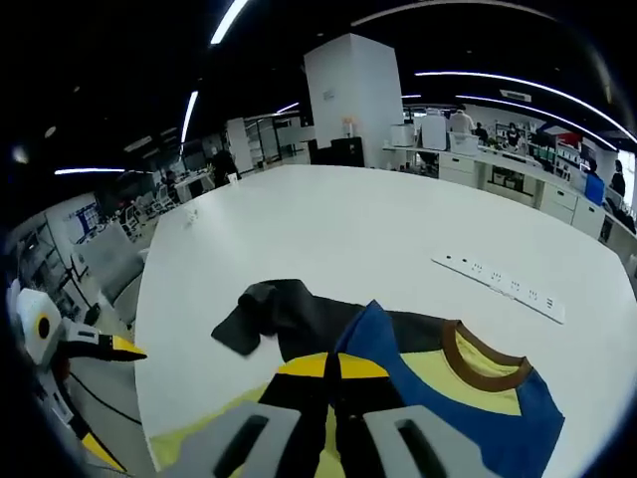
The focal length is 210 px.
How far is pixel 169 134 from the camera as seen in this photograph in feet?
12.359

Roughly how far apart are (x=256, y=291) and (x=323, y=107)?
9.531 feet

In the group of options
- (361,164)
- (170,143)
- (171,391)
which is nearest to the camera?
(171,391)

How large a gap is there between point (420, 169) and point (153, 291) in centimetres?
295.4

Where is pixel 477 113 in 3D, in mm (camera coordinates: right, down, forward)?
(4091, -3925, 3670)

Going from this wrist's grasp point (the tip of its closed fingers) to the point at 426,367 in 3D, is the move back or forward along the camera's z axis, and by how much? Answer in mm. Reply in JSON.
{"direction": "forward", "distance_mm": 71}

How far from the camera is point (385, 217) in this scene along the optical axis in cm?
54.5

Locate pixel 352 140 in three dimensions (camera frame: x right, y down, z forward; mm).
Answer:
(288, -1350, 2202)

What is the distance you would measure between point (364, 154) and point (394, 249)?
229.3 centimetres

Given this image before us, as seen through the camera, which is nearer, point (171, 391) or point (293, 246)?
point (171, 391)

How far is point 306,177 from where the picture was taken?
110.4 cm

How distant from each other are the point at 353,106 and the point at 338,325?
8.680ft

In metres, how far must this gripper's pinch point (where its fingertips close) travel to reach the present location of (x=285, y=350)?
0.155

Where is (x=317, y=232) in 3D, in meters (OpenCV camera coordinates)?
(-0.028, -0.057, 0.516)

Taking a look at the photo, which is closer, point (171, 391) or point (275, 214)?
point (171, 391)

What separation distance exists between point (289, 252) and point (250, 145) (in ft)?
20.111

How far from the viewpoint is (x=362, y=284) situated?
0.342m

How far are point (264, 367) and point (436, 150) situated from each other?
229.6 cm

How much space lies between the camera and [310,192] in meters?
0.829

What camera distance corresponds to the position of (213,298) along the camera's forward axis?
35.5 cm

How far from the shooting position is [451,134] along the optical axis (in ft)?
5.181

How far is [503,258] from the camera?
1.083 ft

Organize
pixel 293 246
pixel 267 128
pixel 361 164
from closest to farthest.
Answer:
pixel 293 246, pixel 361 164, pixel 267 128

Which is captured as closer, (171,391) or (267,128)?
(171,391)

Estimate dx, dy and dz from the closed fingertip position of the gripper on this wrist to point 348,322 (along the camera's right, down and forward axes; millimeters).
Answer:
(17, 36, 150)

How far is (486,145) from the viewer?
10.477ft

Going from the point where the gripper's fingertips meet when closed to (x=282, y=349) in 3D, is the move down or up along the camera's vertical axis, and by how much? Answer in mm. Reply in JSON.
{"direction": "down", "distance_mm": 67}
